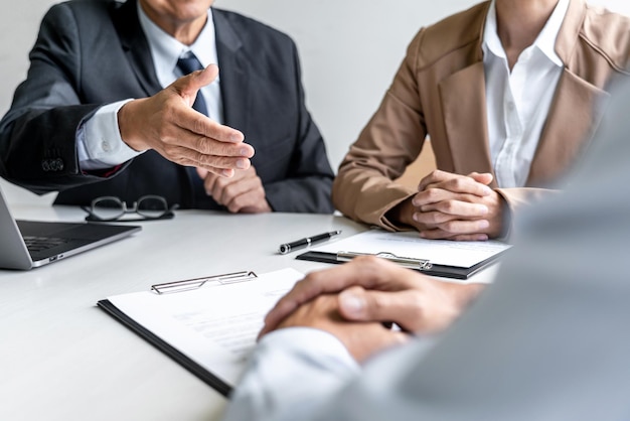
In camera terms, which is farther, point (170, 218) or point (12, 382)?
point (170, 218)

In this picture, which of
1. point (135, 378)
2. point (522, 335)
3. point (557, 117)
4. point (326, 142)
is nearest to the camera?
point (522, 335)

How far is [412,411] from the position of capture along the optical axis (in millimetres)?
381

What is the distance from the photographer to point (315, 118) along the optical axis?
2840 mm

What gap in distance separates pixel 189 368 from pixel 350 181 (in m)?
0.96

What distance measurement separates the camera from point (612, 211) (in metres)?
0.37

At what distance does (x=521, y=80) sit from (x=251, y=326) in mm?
1090

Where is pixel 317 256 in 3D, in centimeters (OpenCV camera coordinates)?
(0, 7, 115)

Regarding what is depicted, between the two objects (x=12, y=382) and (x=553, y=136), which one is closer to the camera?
(x=12, y=382)

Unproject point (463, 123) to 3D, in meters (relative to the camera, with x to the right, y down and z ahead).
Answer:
(0.35, -0.20, 1.66)

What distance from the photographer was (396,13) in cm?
264

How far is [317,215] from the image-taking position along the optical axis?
1635mm

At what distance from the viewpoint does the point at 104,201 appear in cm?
188

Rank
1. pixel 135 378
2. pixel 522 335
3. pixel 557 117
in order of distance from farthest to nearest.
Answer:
1. pixel 557 117
2. pixel 135 378
3. pixel 522 335

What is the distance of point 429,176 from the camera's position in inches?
53.0

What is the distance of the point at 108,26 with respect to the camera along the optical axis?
192cm

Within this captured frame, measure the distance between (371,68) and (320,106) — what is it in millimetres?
259

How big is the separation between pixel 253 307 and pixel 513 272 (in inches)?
19.4

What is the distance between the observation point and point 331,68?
2.77 meters

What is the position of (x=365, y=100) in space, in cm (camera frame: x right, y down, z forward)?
(20, -43, 275)

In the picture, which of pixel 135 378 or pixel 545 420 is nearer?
pixel 545 420

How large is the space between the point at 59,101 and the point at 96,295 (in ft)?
3.02

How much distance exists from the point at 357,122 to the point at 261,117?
766 mm
